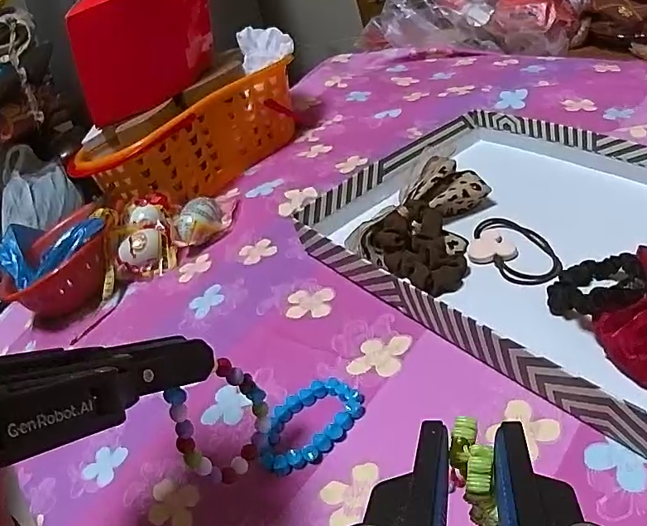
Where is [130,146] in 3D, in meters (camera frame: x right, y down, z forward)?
(-0.240, -0.141, 0.579)

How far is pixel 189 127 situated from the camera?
1.971ft

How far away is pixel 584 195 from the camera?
0.374m

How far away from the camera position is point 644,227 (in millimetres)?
318

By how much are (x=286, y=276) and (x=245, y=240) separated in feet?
0.331

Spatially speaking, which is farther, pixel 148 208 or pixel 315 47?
pixel 315 47

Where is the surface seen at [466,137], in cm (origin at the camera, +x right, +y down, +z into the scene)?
(14.2, -13.1, 50.1)

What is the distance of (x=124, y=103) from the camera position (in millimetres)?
583

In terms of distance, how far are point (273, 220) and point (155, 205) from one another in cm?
15.2

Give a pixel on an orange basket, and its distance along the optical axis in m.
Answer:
(190,142), 0.612 m

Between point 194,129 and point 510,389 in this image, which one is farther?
point 194,129

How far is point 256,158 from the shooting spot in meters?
0.695

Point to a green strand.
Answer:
[472,465]

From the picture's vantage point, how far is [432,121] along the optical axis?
61.3cm

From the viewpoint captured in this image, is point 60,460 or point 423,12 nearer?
point 60,460

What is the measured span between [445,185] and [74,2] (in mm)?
1167

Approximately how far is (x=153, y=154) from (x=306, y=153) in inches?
7.89

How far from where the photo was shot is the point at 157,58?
1.885ft

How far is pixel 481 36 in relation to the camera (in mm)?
901
